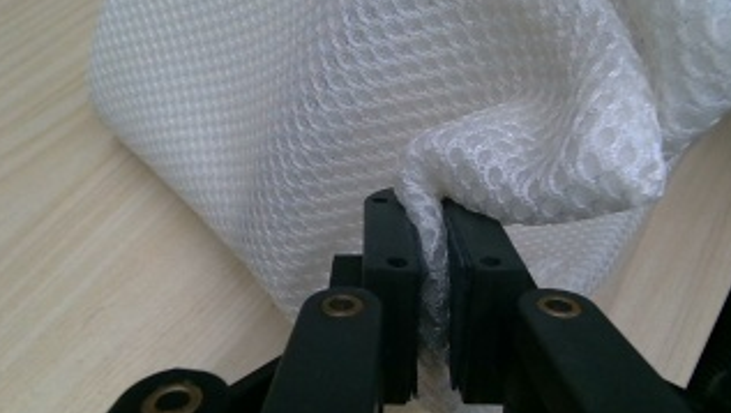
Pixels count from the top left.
Seen from the camera, the cloth at (360, 93) lies at a depth of 0.112 metres.
The surface at (201, 174) sits 0.170 metres from the camera.
Going straight from the cloth at (360, 93) to the surface at (201, 174) covers 0.080 metres.
Comparing how far the surface at (74, 31) and the surface at (393, 245) are from the camera, the farther is the surface at (74, 31).
The image puts the surface at (123, 264) at a depth of 0.183 metres.
Measured from the camera, the surface at (321, 1) is 0.117 metres away.
